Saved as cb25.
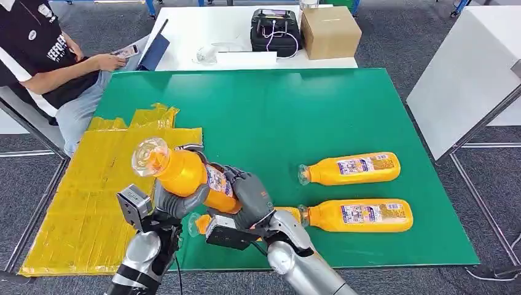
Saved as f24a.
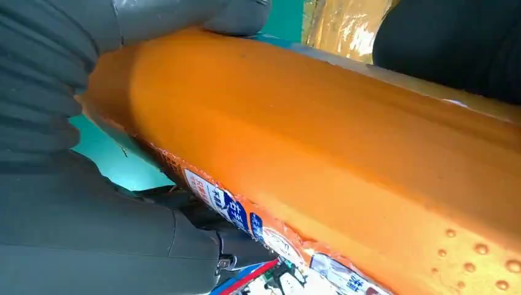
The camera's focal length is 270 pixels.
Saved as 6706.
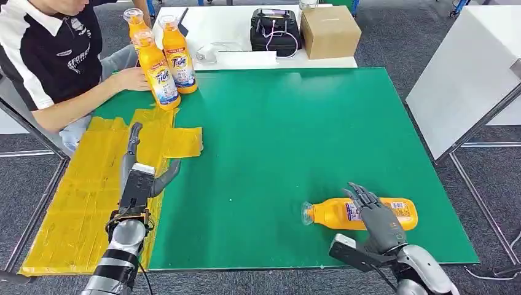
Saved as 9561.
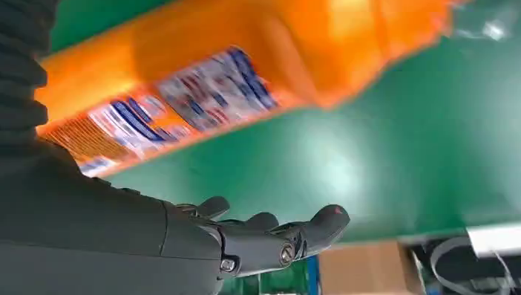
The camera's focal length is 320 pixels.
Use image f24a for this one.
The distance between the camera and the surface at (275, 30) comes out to 0.345 m.
